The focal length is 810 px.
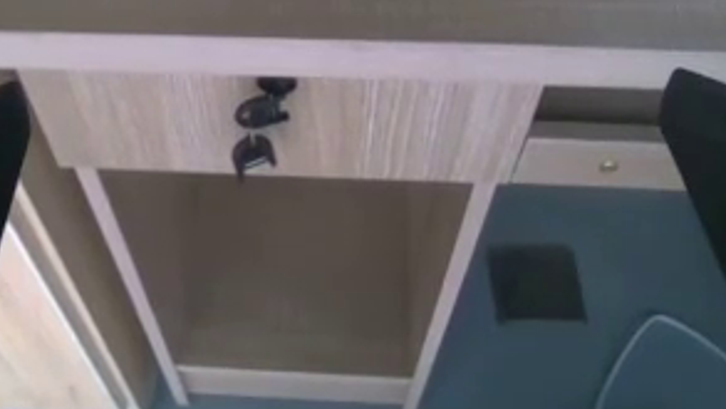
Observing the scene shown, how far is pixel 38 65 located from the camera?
1.332ft

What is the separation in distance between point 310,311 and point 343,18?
56.3 centimetres

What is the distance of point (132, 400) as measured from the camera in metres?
0.89

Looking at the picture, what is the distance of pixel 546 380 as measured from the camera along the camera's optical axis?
1.06 meters

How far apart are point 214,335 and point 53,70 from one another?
0.52 metres

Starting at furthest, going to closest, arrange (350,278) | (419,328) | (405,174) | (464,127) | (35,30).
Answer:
(350,278)
(419,328)
(405,174)
(464,127)
(35,30)

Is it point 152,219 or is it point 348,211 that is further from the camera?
point 348,211

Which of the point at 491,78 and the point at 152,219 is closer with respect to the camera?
the point at 491,78

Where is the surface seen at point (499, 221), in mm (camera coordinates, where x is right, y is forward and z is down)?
(183, 1169, 22)

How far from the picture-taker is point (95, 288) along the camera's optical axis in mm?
699

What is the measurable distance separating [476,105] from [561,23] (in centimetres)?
6.9

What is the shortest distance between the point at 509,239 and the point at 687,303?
9.12 inches

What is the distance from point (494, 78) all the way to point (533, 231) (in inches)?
29.93

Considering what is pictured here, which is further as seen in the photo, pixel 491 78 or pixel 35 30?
pixel 491 78

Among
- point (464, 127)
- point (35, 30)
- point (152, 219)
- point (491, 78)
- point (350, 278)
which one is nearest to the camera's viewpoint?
point (35, 30)

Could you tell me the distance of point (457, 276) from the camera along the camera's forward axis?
695 mm

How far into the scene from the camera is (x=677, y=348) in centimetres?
110.1

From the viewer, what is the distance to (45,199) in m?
0.57

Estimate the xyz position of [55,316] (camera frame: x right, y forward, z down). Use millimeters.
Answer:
(-249, 660, 91)

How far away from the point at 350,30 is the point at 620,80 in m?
0.14

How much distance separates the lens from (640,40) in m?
0.42

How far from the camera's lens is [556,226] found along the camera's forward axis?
45.98 inches

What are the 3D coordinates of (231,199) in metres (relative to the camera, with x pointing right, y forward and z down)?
(-0.158, 0.990, -0.006)
